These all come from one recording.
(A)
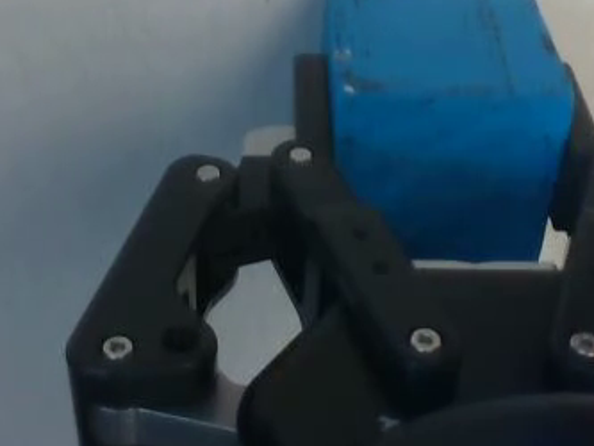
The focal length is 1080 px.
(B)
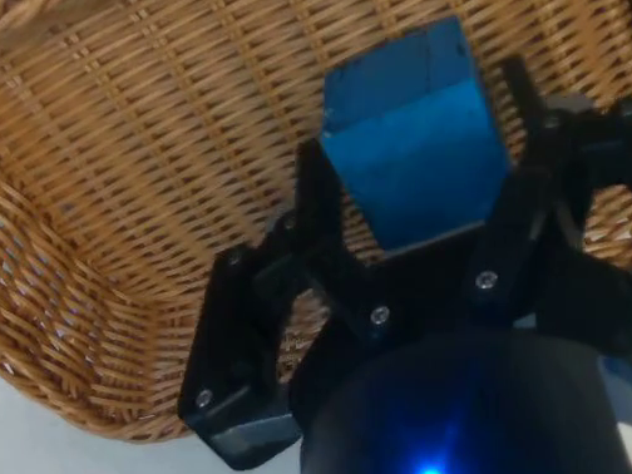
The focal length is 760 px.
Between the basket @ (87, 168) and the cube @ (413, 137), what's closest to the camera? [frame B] cube
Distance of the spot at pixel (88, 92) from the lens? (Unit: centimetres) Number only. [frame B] 28.6
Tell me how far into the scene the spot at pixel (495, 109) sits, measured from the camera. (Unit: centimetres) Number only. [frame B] 28.1
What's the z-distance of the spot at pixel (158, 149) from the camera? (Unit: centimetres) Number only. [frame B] 29.8
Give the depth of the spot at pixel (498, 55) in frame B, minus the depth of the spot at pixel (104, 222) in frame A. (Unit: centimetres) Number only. -4.1
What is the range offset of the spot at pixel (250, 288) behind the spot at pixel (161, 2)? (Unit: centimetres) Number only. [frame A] 5.9
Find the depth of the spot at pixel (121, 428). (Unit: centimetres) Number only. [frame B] 32.9
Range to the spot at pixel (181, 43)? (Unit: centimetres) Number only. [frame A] 27.6
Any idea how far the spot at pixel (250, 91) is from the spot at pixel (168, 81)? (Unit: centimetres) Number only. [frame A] 2.1
